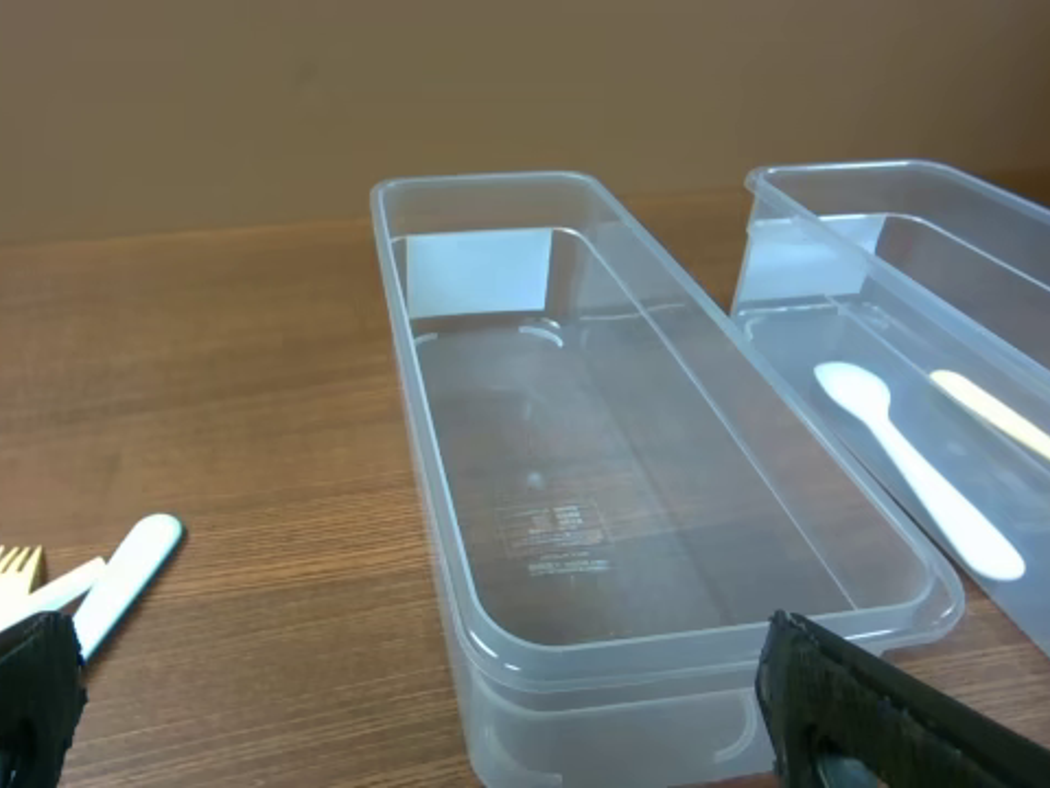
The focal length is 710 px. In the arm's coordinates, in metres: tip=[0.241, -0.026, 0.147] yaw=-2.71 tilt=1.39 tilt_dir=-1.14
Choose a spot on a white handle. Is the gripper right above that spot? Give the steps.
White handle: at (987, 554)
Going straight down, the gripper lands: below the picture
Gap right in the picture ≈ 0.238 m
Gap up in the picture ≈ 0.141 m
Picture right, in the arm's axes = (cos(yaw), sin(yaw)) = (cos(-2.71), sin(-2.71)) = (-0.908, -0.418)
Picture up, in the arm's axes = (-sin(yaw), cos(yaw)) = (0.418, -0.908)
Move = gap right × picture right + gap up × picture up = 0.238 × (-0.908, -0.418) + 0.141 × (0.418, -0.908) = (-0.157, -0.228) m
Target = tip + move = (0.241, -0.026) + (-0.157, -0.228) = (0.084, -0.254) m
Distance to move = √((-0.157)² + (-0.228)²) = 0.277 m
Lined up (within 0.02 m)? 0.277 ≥ 0.02, so no
